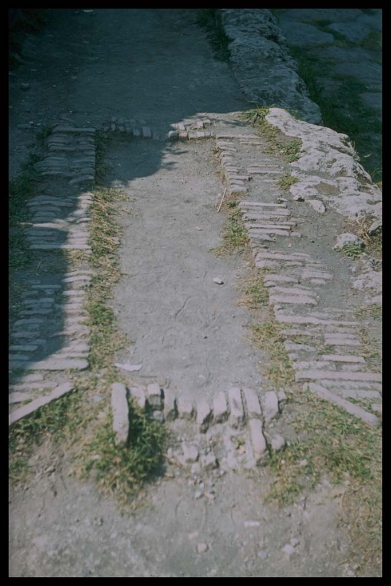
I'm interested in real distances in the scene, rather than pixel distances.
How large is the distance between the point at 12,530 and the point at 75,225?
2.70 meters

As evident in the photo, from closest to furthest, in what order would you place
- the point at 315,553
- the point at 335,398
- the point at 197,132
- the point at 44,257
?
the point at 315,553, the point at 335,398, the point at 44,257, the point at 197,132

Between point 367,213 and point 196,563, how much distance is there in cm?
357

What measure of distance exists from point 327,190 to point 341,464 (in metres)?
3.12

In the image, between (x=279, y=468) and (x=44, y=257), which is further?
(x=44, y=257)

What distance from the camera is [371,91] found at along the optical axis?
1022cm

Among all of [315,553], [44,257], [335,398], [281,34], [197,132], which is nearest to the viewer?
[315,553]

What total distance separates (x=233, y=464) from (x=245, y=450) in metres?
0.11

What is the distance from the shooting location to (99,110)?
21.8ft

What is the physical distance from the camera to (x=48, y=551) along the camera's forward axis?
264 centimetres

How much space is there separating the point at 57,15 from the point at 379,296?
8.00m

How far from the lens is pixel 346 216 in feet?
17.1

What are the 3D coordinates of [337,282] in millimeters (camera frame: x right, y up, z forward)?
(1140, 80, 4449)

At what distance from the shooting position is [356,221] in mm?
5121

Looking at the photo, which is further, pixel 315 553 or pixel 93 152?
pixel 93 152

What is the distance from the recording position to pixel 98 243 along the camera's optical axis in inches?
182

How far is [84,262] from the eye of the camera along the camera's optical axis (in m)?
4.38

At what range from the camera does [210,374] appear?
3.53m

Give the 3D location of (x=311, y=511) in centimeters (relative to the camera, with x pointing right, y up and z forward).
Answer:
(61, -116, 293)

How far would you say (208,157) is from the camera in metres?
6.11

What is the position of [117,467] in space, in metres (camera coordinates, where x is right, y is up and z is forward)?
(-0.41, -0.92, 2.92)

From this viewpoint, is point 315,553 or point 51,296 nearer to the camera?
point 315,553

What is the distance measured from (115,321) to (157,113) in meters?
3.79
